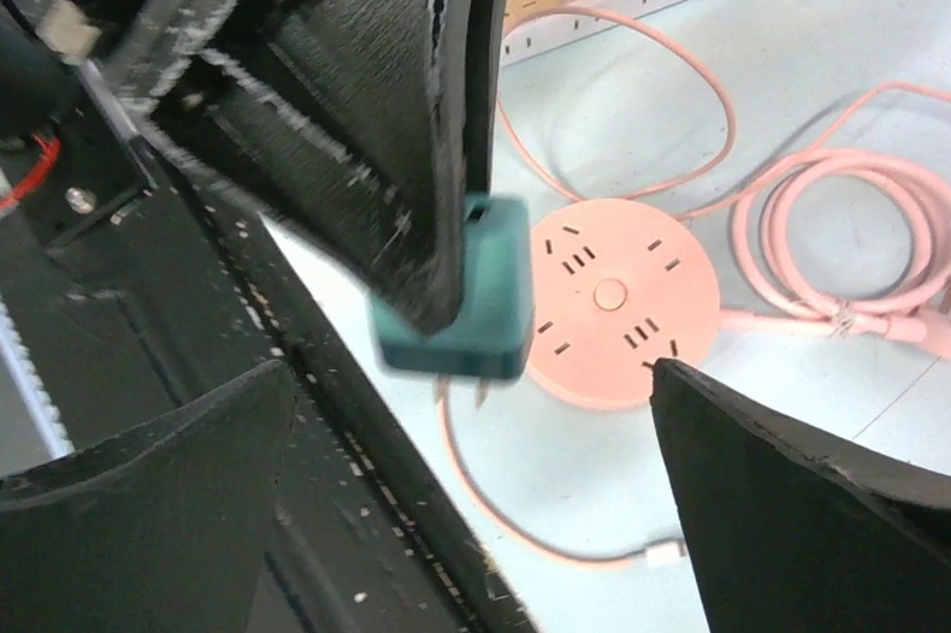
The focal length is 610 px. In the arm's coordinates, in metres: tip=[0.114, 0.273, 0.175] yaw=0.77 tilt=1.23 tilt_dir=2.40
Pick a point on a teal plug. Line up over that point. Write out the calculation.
Teal plug: pixel (479, 347)
Where the gripper would land: (478, 382)
Gap right in the image ≈ 0.001 m
Gap up in the image ≈ 0.007 m
Image right, in the arm's axes = (cos(yaw), sin(yaw)) = (cos(0.77), sin(0.77)) = (0.718, 0.696)
Image up, in the arm's axes = (-sin(yaw), cos(yaw)) = (-0.696, 0.718)
Move = gap right · image right + gap up · image up = 0.001 · (0.718, 0.696) + 0.007 · (-0.696, 0.718) = (-0.004, 0.006) m
Goal = tip + move = (0.114, 0.273) + (-0.004, 0.006) = (0.110, 0.279) m
Length of the move = √((-0.004)² + 0.006²) = 0.007 m
Lined up already (within 0.02 m)? 0.007 < 0.02, so yes
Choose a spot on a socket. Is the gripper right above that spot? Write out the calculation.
Socket: pixel (625, 279)
Where the gripper would land: (478, 382)
Gap right in the image ≈ 0.053 m
Gap up in the image ≈ 0.072 m
Image right, in the arm's axes = (cos(yaw), sin(yaw)) = (cos(0.77), sin(0.77)) = (0.718, 0.696)
Image up, in the arm's axes = (-sin(yaw), cos(yaw)) = (-0.696, 0.718)
Move = gap right · image right + gap up · image up = 0.053 · (0.718, 0.696) + 0.072 · (-0.696, 0.718) = (-0.012, 0.089) m
Goal = tip + move = (0.114, 0.273) + (-0.012, 0.089) = (0.102, 0.362) m
Length of the move = √((-0.012)² + 0.089²) = 0.090 m
Lined up (within 0.02 m)? 0.090 ≥ 0.02, so no
